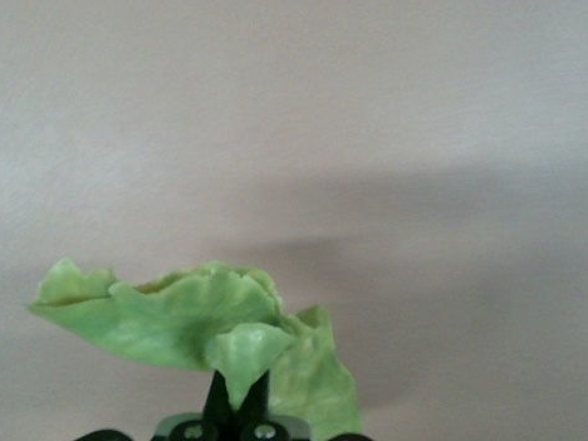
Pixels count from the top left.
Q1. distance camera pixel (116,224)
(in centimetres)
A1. 23.6

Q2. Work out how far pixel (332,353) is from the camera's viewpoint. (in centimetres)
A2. 15.2

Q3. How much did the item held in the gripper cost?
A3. The photo can't show what it cost.

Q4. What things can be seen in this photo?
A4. A green lettuce leaf, black gripper fingers and a plain pale surface.

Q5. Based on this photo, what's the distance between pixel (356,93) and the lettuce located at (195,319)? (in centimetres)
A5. 15.2

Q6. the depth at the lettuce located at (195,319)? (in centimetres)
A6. 13.5

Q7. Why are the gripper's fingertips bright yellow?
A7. They aren't yellow; they're black.

